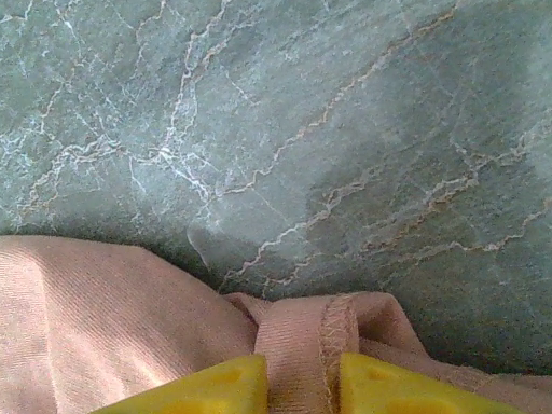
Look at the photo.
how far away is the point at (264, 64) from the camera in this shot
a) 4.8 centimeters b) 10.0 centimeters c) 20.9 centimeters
b)

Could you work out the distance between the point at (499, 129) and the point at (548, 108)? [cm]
1.0 centimeters

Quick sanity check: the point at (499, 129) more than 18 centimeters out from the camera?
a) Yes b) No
b)

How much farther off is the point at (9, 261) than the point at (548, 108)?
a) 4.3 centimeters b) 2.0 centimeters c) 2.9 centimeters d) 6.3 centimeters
a)

